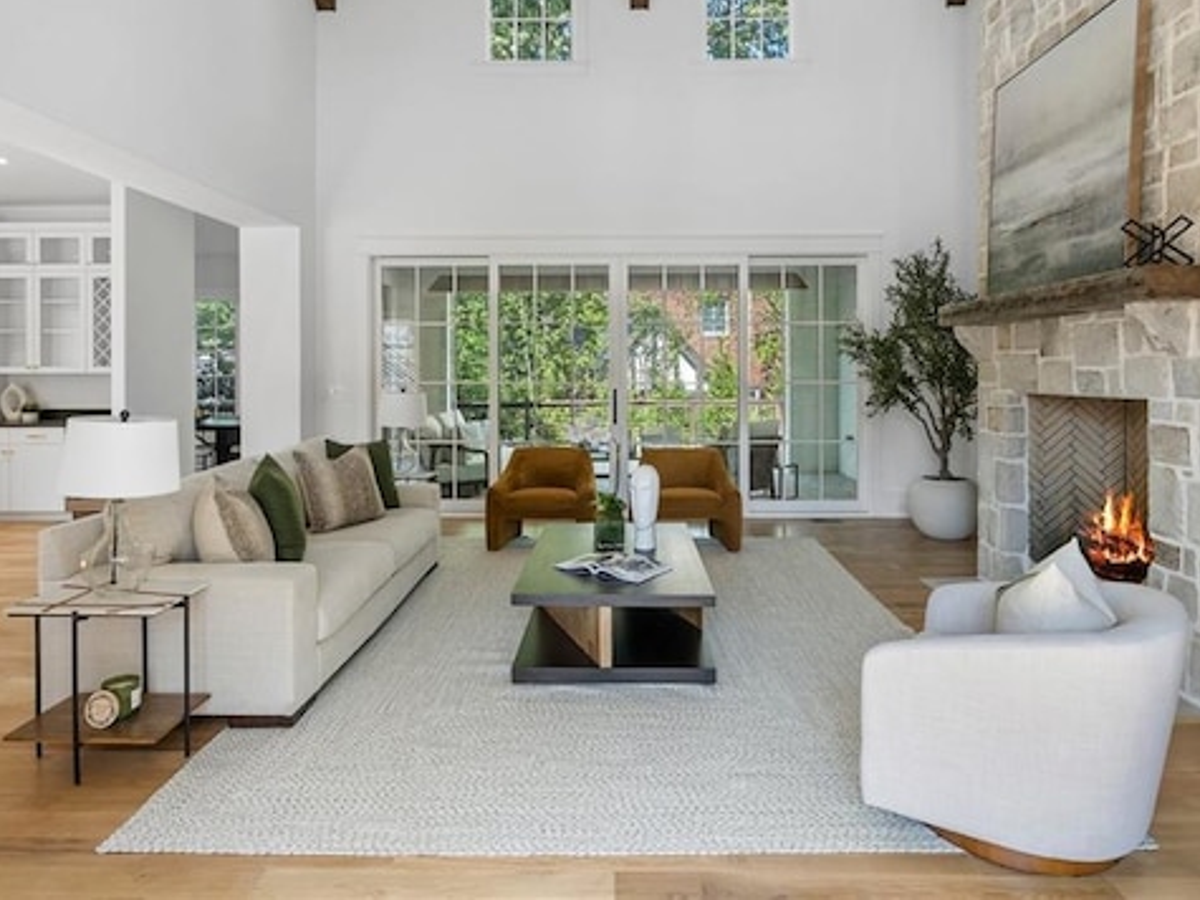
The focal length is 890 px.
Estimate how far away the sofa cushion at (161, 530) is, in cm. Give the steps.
Endpoints: (119, 525), (190, 525)
Physical size ≈ 27.7 cm
Apparent size = 190 - 119 = 71 px
Depth = focal length × physical size / apparent size = 890 × 27.7 / 71 = 347.2 cm
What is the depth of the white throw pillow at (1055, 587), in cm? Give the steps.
Endpoints: (994, 618), (1118, 619)
Physical size ≈ 33.2 cm
Apparent size = √((1118 - 994)² + (619 - 618)²) = 124 px
Depth = focal length × physical size / apparent size = 890 × 33.2 / 124 = 238.3 cm
